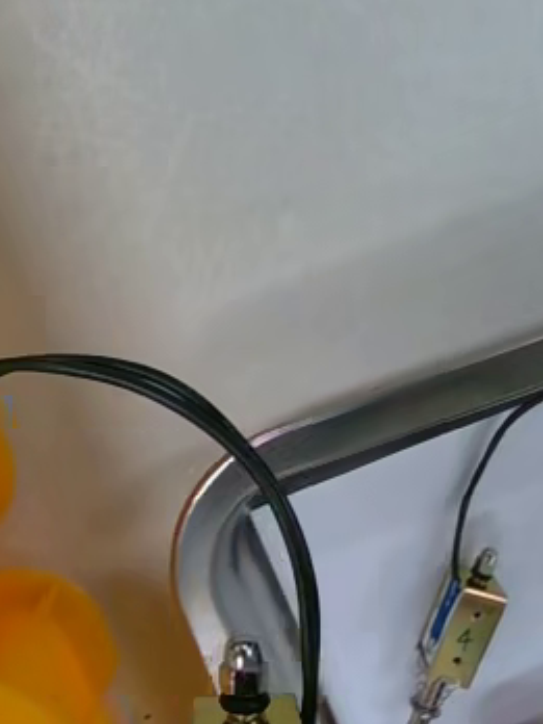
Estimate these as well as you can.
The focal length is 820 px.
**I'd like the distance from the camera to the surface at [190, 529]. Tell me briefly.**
Close to 0.195 m.

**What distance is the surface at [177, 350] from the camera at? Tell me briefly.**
Close to 0.217 m.

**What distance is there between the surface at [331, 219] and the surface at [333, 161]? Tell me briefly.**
0.014 m

